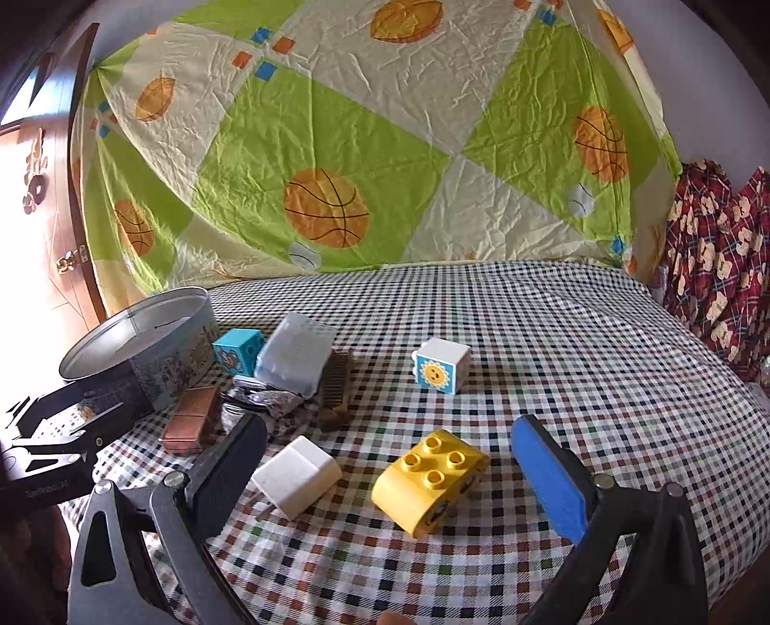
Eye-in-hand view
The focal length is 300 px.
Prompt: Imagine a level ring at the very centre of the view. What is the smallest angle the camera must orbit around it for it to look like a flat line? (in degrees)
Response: 25°

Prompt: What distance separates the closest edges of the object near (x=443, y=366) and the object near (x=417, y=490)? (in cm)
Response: 7.6cm

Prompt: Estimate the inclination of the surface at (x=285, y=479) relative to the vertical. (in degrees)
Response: 89°

